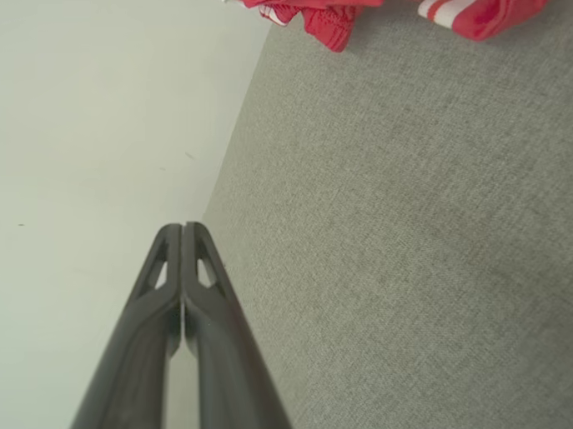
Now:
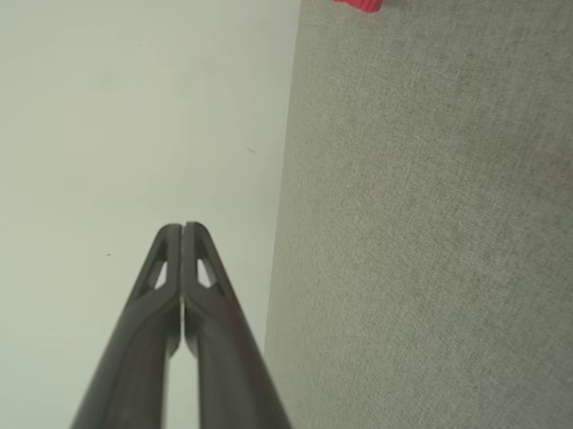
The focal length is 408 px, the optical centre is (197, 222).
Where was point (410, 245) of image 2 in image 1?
[321, 262]
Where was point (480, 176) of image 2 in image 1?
[392, 212]
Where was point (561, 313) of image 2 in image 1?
[433, 335]
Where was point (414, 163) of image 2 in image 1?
[339, 192]
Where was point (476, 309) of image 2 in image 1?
[365, 325]
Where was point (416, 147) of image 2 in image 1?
[345, 178]
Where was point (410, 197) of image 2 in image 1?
[330, 220]
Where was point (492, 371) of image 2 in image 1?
[367, 379]
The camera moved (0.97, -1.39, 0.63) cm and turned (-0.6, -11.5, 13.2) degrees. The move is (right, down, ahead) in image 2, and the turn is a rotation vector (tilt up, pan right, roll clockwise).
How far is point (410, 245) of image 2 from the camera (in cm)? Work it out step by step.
Same point in image 1: (321, 262)
Lens distortion: small
Corrected for the turn = (321, 262) rotated by (0.6, 11.5, -13.2) degrees = (423, 219)
Parallax in y = 219 - 245 = -26 px
Pixels from centre = 219 - 222 = -3 px
Depth = (focal length * move down - pixels from centre * move ahead) / parallax = (408 * (-1.39) - (-3) * 0.63) / (-26) = (-567.12 - (-1.89)) / (-26) = -565.23 / (-26) = 21.7 cm
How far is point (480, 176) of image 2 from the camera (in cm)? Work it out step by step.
Same point in image 1: (392, 212)
Lens distortion: small
Corrected for the turn = (392, 212) rotated by (0.6, 11.5, -13.2) degrees = (495, 146)
Parallax in y = 146 - 176 = -30 px
Pixels from centre = 146 - 222 = -76 px
Depth = (focal length * move down - pixels from centre * move ahead) / parallax = (408 * (-1.39) - (-76) * 0.63) / (-30) = (-567.12 - (-47.88)) / (-30) = -519.24 / (-30) = 17.3 cm
